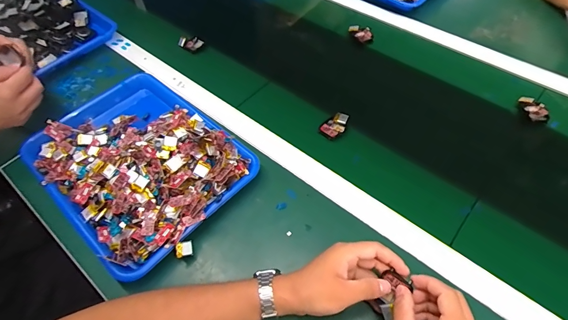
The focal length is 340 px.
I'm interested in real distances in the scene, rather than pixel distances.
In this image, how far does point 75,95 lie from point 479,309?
747 millimetres

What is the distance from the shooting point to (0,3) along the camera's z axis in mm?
760

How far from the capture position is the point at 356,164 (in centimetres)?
58.9

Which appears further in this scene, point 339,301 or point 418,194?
point 418,194

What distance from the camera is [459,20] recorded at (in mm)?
767

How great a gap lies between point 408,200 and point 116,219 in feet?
1.52

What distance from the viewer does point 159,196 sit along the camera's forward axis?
48.0cm

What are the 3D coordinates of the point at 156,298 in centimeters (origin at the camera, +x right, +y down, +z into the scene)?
(-14.0, 15.2, 37.7)

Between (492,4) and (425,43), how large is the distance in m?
0.25

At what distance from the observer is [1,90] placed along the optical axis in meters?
0.52

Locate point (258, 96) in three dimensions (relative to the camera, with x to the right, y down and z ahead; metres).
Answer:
(-0.047, -0.115, 0.623)

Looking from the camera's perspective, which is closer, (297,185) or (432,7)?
(297,185)

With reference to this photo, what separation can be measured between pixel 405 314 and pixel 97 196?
16.62 inches

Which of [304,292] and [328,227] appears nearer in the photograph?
[304,292]

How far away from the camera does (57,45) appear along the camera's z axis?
2.394ft

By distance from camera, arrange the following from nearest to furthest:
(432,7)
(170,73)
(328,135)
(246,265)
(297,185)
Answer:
1. (246,265)
2. (297,185)
3. (328,135)
4. (170,73)
5. (432,7)

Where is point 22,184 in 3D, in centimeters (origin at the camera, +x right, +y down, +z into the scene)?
(-45.6, 4.2, 60.0)

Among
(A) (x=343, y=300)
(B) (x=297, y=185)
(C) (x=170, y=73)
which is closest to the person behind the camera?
(A) (x=343, y=300)

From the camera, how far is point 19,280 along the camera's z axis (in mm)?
646

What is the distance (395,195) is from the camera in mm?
598

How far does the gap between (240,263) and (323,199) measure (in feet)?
0.48

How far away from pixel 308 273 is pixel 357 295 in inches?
2.20

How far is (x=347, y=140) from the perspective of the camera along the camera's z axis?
0.58 m
